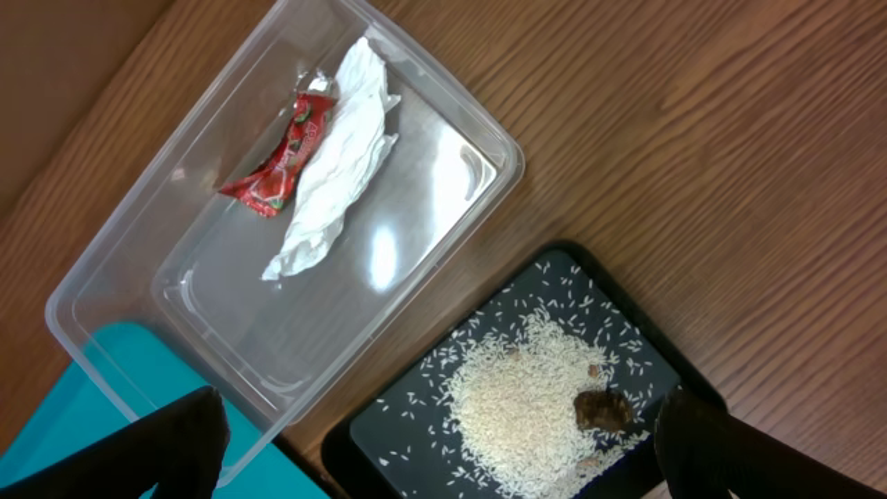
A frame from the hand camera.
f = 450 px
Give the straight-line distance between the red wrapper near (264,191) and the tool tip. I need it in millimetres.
The red wrapper near (264,191) is located 326 mm from the end effector's fingertips.
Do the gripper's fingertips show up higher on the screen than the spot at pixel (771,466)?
Yes.
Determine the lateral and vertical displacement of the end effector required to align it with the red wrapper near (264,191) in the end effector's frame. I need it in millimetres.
Aligning the claw with the red wrapper near (264,191) in the gripper's frame takes 149 mm left and 42 mm down.
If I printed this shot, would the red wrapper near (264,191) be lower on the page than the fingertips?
No.
